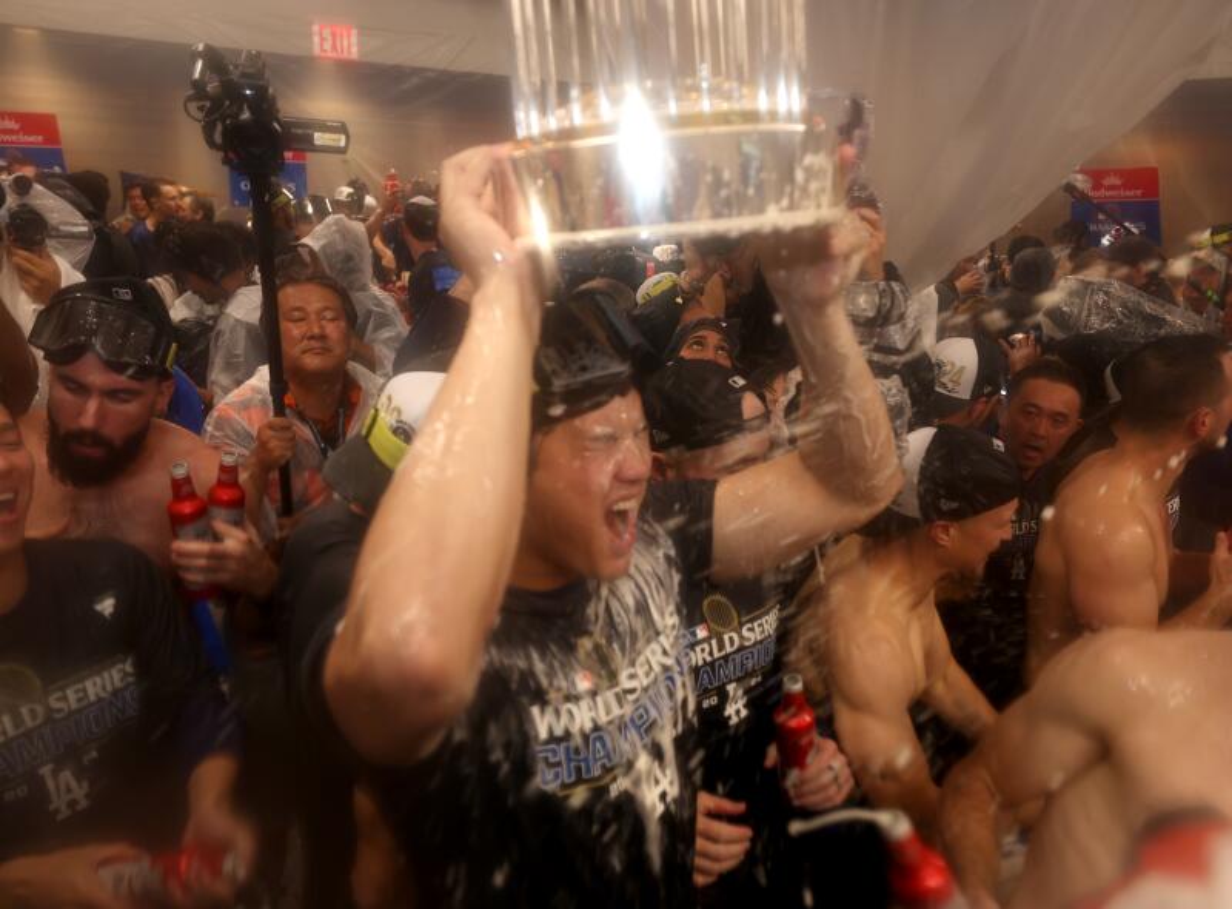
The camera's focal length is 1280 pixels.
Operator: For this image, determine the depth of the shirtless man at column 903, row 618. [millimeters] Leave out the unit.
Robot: 2134
